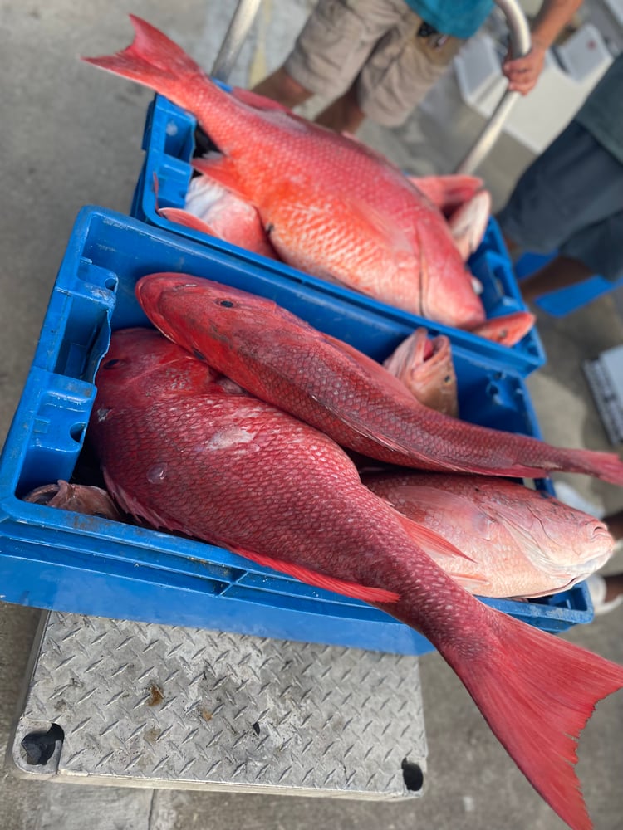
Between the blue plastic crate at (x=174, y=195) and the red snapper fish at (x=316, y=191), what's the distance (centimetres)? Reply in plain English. Measured in 3D, the distance from the blue plastic crate at (x=174, y=195) to the red snapper fish at (x=316, y=191) is 21.2 cm.
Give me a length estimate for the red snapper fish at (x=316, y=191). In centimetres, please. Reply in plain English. In real life, the red snapper fish at (x=316, y=191) is about 72.3 cm long.
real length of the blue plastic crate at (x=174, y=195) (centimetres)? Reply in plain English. The actual length of the blue plastic crate at (x=174, y=195) is close to 63.7 cm.
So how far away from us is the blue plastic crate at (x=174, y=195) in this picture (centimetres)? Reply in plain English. The distance between the lens and the blue plastic crate at (x=174, y=195) is 103.3 cm.
